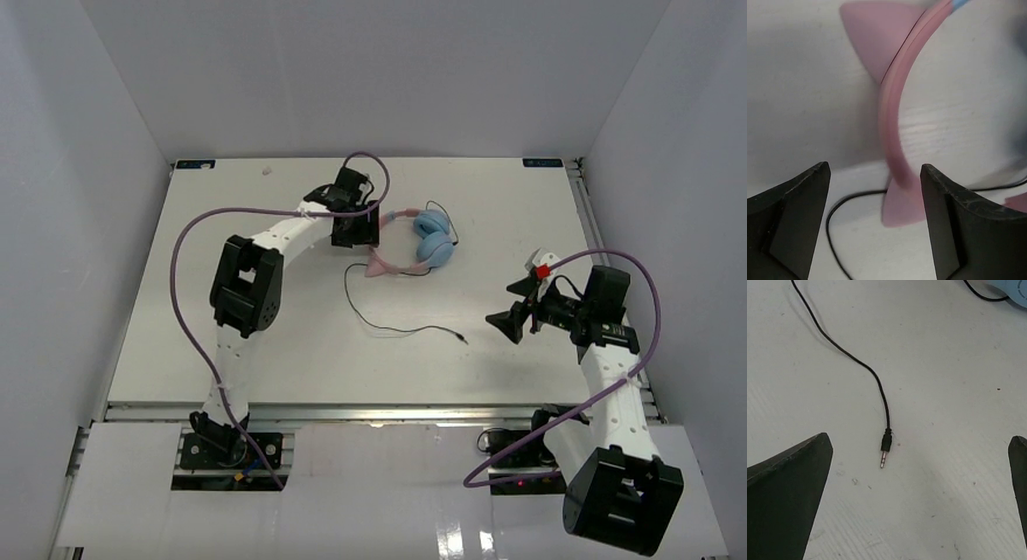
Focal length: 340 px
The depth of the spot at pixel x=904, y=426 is 11.8 in.
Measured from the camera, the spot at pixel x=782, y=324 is 13.8 in away.
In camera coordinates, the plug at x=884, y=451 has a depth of 11.5 in.
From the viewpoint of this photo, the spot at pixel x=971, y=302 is 12.9 in away.
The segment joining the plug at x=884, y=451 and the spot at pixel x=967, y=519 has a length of 3.5 in.
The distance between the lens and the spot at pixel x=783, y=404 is 12.7 in.
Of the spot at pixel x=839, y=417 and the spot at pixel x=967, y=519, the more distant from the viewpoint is the spot at pixel x=839, y=417.
